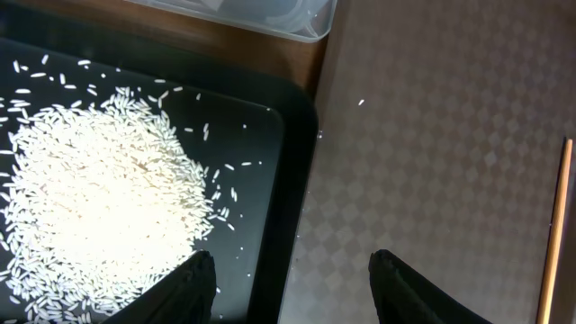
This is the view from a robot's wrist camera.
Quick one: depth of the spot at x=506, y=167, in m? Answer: 0.263 meters
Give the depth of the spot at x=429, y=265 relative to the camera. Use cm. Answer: 24.3 centimeters
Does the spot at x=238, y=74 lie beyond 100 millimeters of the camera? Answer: Yep
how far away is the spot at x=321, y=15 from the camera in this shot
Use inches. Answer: 8.2 inches
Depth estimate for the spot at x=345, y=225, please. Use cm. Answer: 22.1 centimeters
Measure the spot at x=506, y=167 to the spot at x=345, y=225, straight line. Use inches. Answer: 6.5 inches
